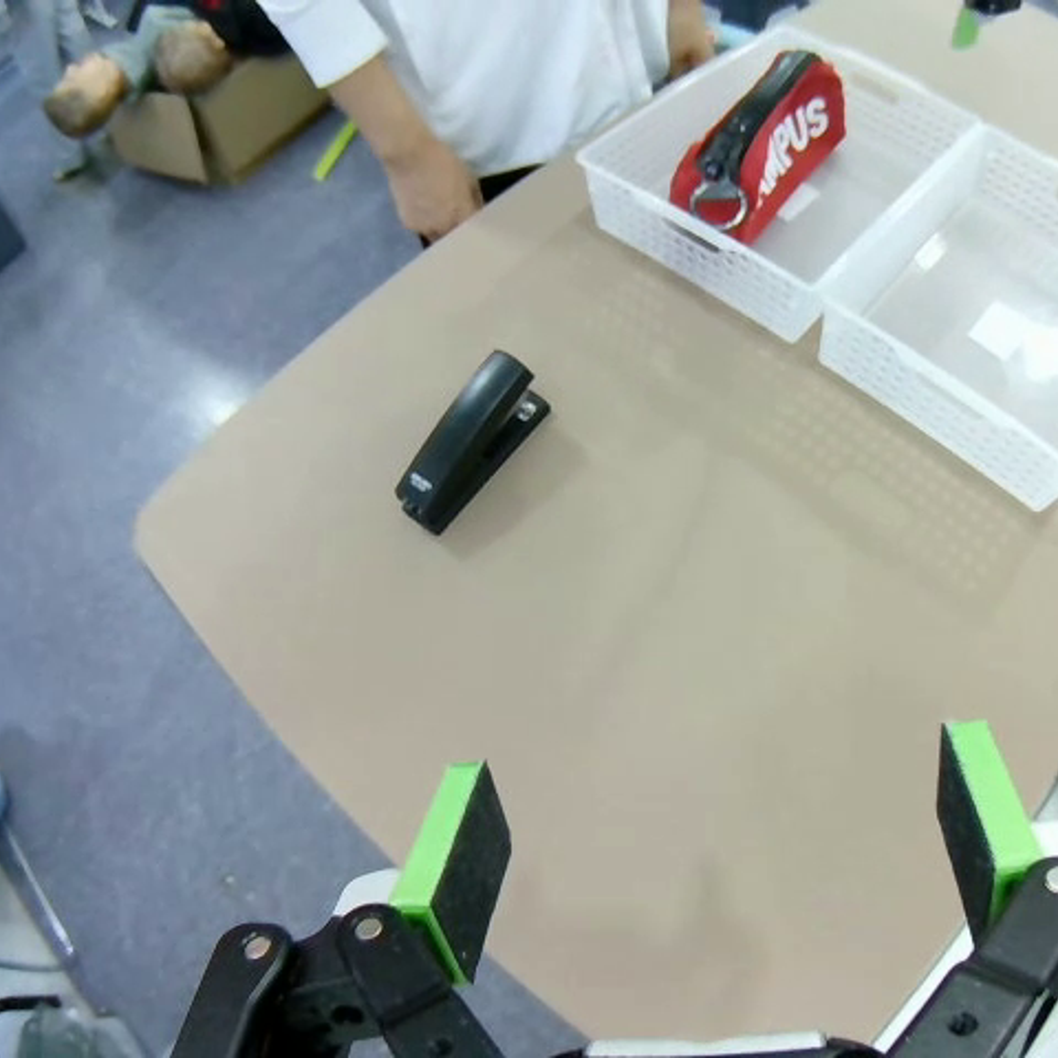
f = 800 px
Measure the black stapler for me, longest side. 4.6 inches
